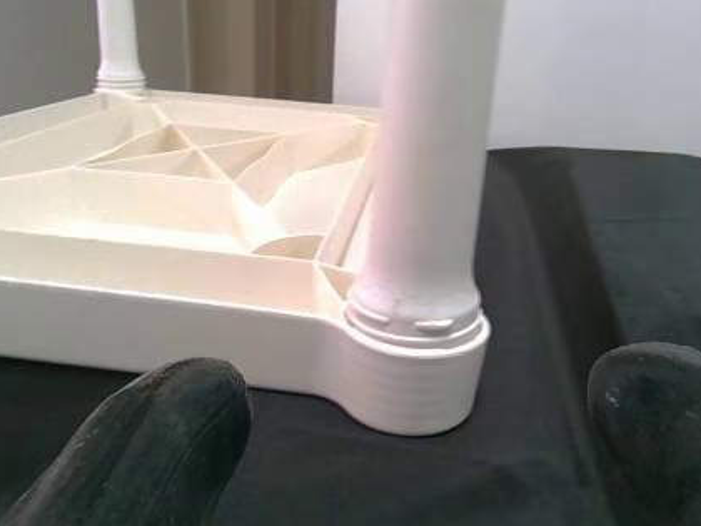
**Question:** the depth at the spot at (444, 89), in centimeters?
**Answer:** 19.0 cm

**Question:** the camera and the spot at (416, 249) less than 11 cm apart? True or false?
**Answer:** False

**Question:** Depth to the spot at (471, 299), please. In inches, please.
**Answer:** 8.6 in

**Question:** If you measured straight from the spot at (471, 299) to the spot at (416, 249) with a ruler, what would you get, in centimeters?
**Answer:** 2.7 cm

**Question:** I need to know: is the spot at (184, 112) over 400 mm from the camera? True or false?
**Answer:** True

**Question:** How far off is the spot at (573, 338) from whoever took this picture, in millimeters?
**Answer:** 289 mm

